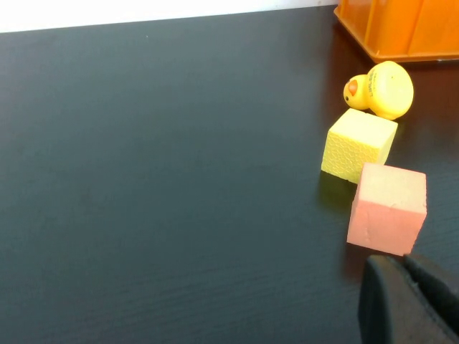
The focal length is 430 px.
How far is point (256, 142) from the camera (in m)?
0.32
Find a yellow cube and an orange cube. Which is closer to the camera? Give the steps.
Yellow cube: at (358, 143), depth ≈ 26.7 cm
Orange cube: at (387, 208), depth ≈ 22.5 cm
Comparison: 22.5 < 26.7
Closer: orange cube
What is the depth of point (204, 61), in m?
0.43
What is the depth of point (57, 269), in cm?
23.6
